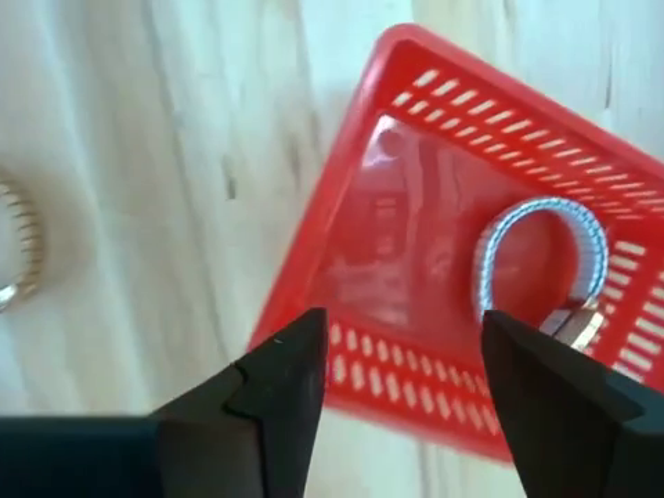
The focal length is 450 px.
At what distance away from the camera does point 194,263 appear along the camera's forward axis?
0.609 ft

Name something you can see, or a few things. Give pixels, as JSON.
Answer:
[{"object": "ring", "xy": [542, 270]}]

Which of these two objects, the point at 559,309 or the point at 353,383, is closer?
the point at 353,383

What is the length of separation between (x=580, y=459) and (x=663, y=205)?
134 mm

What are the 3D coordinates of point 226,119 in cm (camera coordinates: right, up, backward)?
(-4.0, 5.0, -17.6)

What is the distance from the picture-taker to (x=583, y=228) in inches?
7.15

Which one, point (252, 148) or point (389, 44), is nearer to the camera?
point (389, 44)

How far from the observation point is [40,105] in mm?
169

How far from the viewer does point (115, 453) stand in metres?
0.038

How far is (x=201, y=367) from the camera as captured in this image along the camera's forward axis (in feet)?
0.637

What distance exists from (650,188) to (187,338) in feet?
0.609

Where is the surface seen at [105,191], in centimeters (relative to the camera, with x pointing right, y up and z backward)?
(-8.6, 2.2, -17.7)

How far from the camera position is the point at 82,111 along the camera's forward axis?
0.170 meters

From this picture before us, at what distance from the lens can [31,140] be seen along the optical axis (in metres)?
0.171

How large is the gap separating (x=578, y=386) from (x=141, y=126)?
16.7 cm

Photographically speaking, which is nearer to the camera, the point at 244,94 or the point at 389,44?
the point at 389,44

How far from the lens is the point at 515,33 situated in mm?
182
